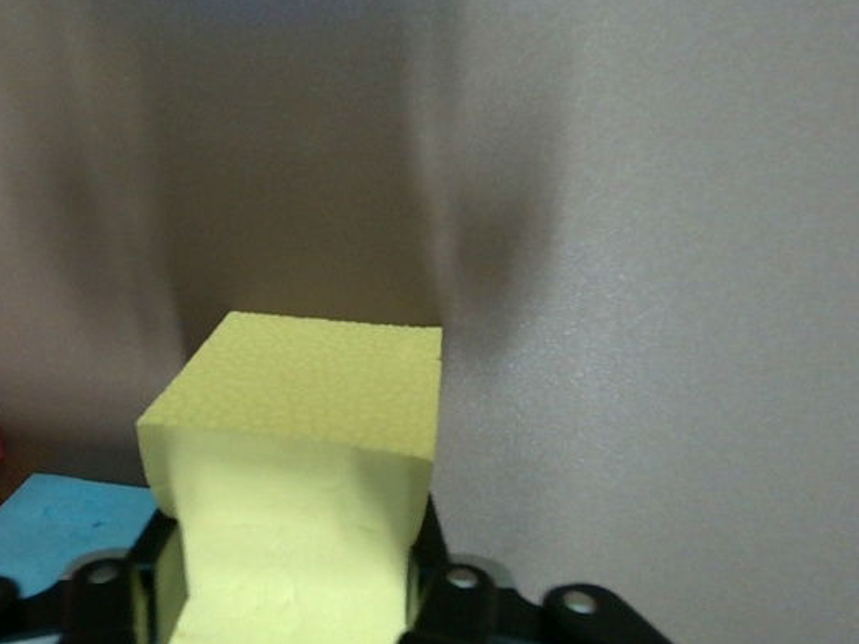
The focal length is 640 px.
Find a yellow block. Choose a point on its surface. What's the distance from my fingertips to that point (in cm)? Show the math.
Where the fingertips would meet: pixel (299, 542), depth ≈ 16.4 cm
Yellow block: pixel (289, 443), depth ≈ 12.2 cm
Forward = object depth - fingertip depth = 12.2 - 16.4 = -4.2 cm
Right of the fingertips ≈ 0.1 cm
Down from the fingertips ≈ -3.5 cm
Straight-line distance = √(forward² + right² + down²) = √((-4.2)² + 0.1² + (-3.5)²) = 5.5 cm
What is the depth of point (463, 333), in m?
0.171
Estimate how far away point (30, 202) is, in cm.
17.9
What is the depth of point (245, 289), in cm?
17.7
